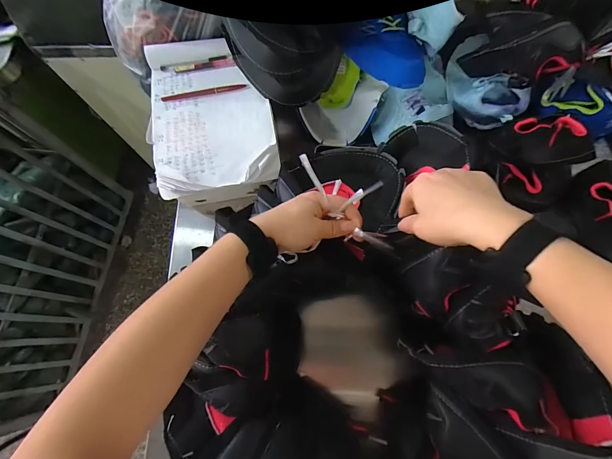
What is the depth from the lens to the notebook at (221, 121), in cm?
51.5
